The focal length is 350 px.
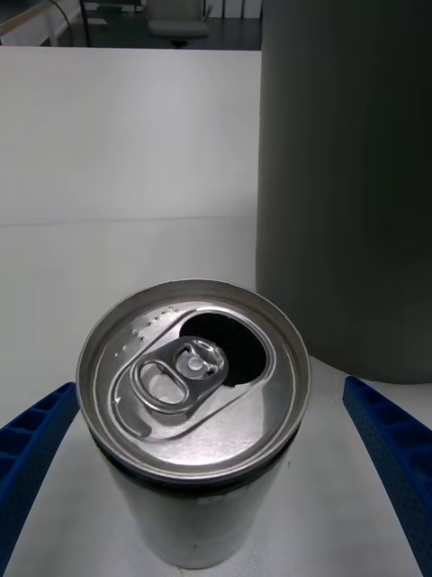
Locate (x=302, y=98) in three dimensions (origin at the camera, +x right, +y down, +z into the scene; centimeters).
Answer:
(3.3, -7.2, 13.2)

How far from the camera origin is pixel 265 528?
0.471 ft

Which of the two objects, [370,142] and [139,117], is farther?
[139,117]

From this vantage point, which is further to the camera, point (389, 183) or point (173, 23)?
point (173, 23)

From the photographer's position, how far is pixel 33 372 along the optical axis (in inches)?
7.60

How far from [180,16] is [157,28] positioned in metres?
0.155

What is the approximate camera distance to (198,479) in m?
0.067

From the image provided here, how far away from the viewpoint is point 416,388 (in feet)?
0.628

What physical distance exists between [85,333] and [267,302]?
151 millimetres

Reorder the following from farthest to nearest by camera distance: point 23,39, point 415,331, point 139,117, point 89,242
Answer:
point 23,39, point 139,117, point 89,242, point 415,331

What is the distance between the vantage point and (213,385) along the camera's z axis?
3.19 inches

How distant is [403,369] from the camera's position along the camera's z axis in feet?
0.600

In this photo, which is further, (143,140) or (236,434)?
(143,140)

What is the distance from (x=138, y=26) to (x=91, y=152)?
3276 millimetres

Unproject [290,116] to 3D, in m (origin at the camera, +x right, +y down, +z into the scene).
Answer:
(0.030, -0.070, 0.142)

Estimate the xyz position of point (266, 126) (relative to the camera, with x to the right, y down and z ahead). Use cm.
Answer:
(2.4, -7.5, 16.1)

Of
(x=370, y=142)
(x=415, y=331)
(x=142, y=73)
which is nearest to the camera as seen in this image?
(x=370, y=142)

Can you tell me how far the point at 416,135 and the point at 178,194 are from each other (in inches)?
9.52

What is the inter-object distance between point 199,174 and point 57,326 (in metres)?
0.215

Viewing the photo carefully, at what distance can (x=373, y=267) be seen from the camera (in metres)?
0.148

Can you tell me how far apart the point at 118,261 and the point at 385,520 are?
0.218m

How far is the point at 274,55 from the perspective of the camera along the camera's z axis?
0.139 metres

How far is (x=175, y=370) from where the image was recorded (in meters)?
0.083
